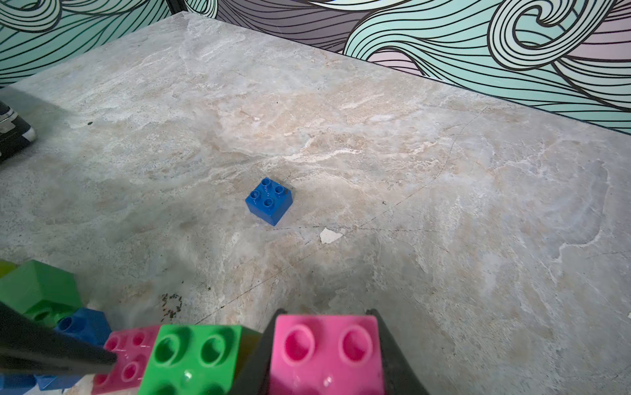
Is the breadth of the blue brick near (268, 202) smaller than 2 centimeters? True or false?
false

For my depth test, please say which of the blue brick near (268, 202) and the green lego brick near (198, 357) is the farther object. Use a full sentence.
Between the blue brick near (268, 202) and the green lego brick near (198, 357), the one lying at greater depth is the blue brick.

Compute the depth of the pink brick near (327, 350) in camera coordinates. (Unit: centimeters) No need to be exact. Use a full sentence.
From the lens, the pink brick near (327, 350) is about 7 centimeters away.

